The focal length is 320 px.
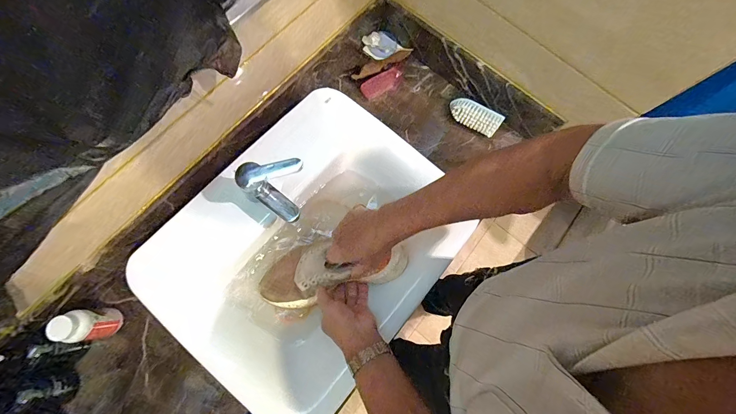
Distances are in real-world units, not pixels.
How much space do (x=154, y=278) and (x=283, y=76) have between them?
1.543ft

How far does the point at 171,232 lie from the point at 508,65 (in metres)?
0.787

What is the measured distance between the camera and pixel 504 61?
2.324 feet

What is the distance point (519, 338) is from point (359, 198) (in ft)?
1.616

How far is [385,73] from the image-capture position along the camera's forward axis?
2.626 ft

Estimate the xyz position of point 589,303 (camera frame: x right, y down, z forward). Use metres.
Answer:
(0.172, 0.075, 0.247)

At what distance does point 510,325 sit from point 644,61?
0.552m

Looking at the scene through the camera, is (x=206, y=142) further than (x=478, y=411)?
Yes

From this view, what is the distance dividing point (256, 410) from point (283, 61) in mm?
649

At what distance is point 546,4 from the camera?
57.9cm

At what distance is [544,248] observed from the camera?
1450 mm

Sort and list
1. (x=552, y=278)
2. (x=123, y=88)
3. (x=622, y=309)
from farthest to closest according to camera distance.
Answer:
(x=123, y=88), (x=552, y=278), (x=622, y=309)

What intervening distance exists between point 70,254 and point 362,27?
79.2 centimetres

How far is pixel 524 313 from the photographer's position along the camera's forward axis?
0.309 m

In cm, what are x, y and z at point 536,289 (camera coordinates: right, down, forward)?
(16.6, 8.1, 31.3)

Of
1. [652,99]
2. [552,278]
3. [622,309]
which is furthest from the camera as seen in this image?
[652,99]

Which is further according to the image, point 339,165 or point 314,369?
point 339,165

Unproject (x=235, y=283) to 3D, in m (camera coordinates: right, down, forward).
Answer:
(-0.263, 0.152, 0.633)

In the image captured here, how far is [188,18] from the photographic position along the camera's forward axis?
38.6cm

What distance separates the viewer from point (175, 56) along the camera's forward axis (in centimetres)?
40.0

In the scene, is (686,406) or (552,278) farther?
(552,278)

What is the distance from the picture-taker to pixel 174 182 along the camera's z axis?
24.35 inches

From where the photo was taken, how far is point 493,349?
1.081 feet
